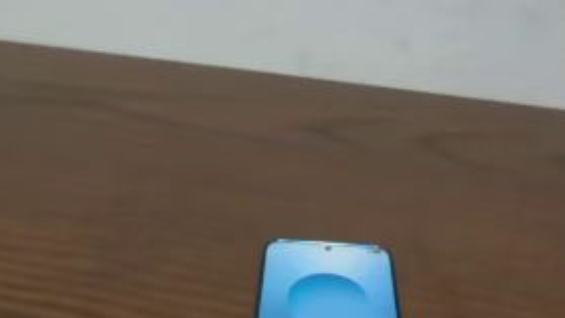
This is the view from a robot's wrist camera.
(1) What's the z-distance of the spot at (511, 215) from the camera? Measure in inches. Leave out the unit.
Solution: 17.6
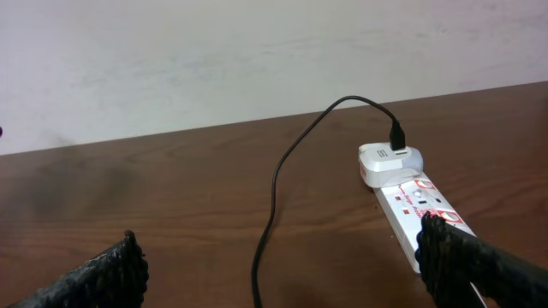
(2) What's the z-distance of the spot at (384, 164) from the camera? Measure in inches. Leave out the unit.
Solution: 12.7
